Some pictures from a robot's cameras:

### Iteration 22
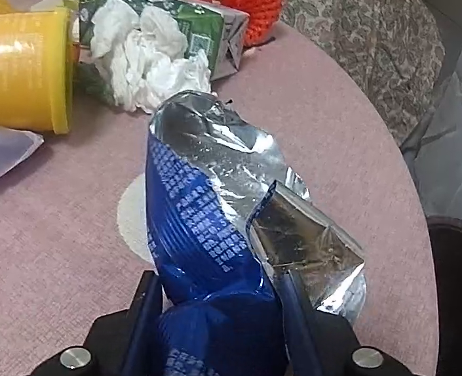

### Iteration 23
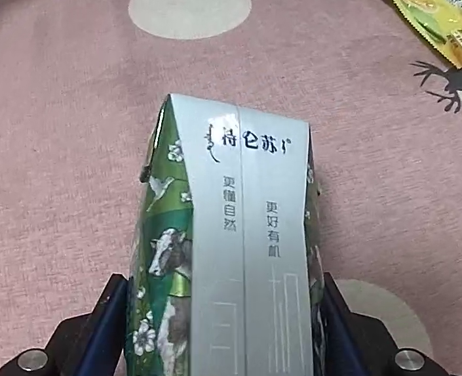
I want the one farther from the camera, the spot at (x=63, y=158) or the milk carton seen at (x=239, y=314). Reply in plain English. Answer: The spot at (x=63, y=158) lies farther out.
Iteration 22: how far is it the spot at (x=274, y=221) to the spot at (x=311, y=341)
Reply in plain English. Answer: Around 4.8 cm, point to point.
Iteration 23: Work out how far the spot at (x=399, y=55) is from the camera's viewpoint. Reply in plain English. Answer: That's 20.4 cm.
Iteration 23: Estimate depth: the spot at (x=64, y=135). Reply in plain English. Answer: The depth is 17.0 cm.
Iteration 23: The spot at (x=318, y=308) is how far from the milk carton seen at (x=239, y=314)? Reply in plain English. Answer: The distance is about 2.2 cm.
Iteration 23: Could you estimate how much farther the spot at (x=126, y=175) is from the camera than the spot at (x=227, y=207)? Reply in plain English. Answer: Looks like 6.6 cm.
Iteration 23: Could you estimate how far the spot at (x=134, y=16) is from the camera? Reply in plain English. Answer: Close to 21.1 cm.
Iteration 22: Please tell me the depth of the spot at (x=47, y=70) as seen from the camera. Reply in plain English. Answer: 16.8 cm.
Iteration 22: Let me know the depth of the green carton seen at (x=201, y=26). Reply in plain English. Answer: Approximately 22.9 cm.
